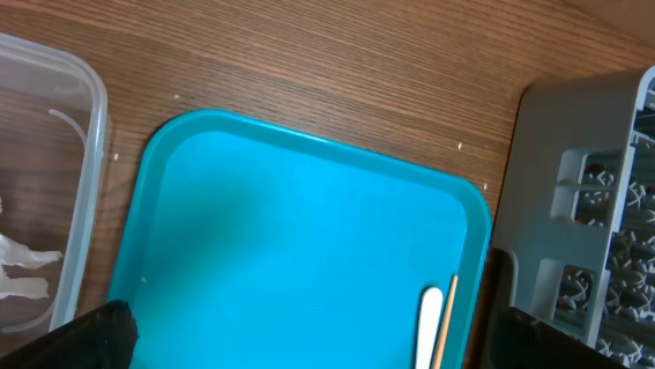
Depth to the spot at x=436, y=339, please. approx. 35.0 cm
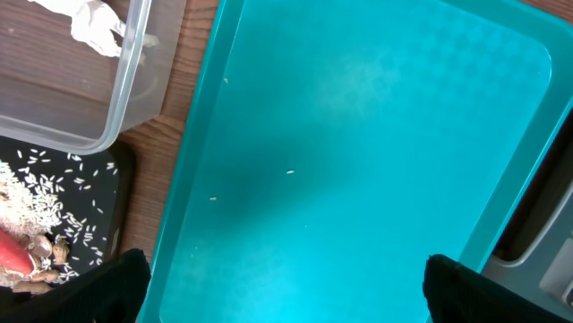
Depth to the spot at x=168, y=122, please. approx. 25.3 cm
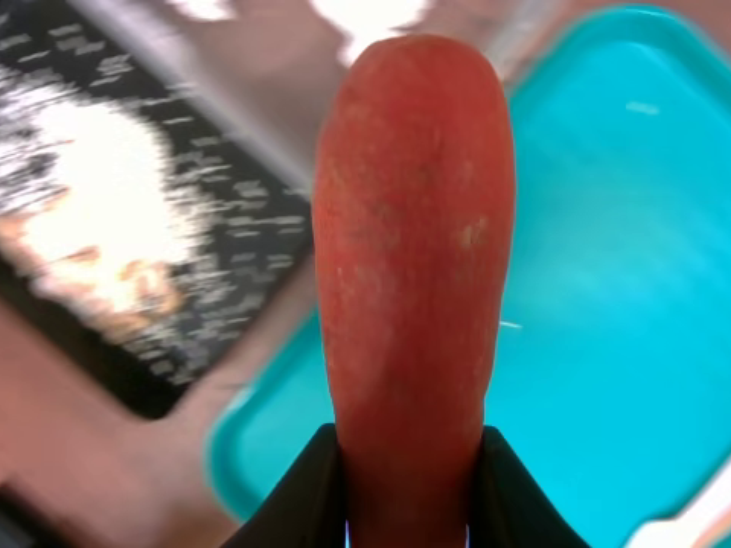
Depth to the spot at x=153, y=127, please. approx. 32.9 cm
